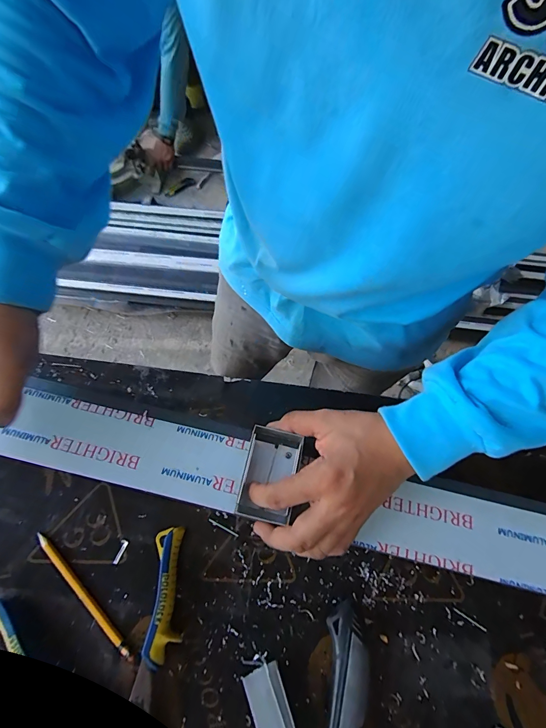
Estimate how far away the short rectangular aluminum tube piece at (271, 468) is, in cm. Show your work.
Edges: (281, 431), (261, 522)
Real size across the view ≈ 8.2 cm
Apparent size = √((281 - 261)² + (522 - 431)²) = 93 px
Focal length ≈ 350 px
Distance from the camera = focal length × real size / apparent size = 350 × 8.2 / 93 = 30.9 cm
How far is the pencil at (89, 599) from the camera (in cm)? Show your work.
Edges: (37, 533), (132, 661)
Real size across the view ≈ 14.9 cm
Apparent size = √((132 - 37)² + (661 - 533)²) = 159 px
Distance from the camera = focal length × real size / apparent size = 350 × 14.9 / 159 = 32.8 cm
